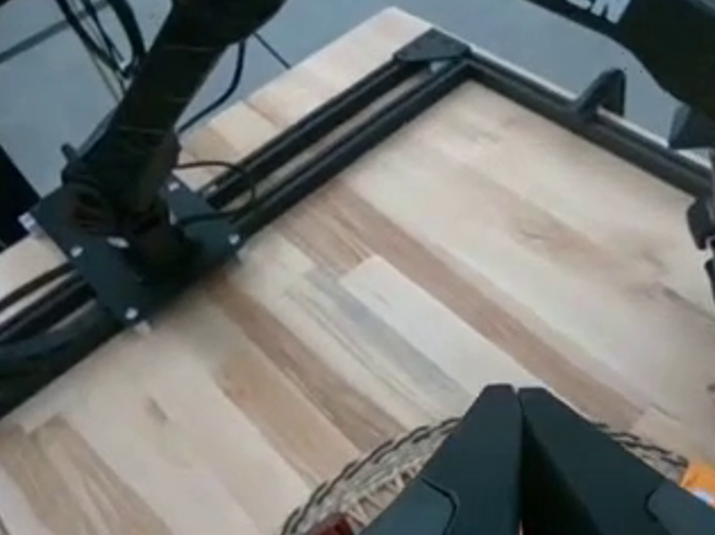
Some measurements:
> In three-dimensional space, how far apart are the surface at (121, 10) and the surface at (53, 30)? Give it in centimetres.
~148 centimetres
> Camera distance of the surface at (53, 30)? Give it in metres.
Close to 2.64 metres.
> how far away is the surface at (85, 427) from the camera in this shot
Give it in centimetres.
Close to 60 centimetres.
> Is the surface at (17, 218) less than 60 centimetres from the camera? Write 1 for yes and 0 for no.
0
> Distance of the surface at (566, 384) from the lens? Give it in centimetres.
The camera is 53 centimetres from the surface at (566, 384).
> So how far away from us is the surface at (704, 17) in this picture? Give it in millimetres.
I'd estimate 303 millimetres.
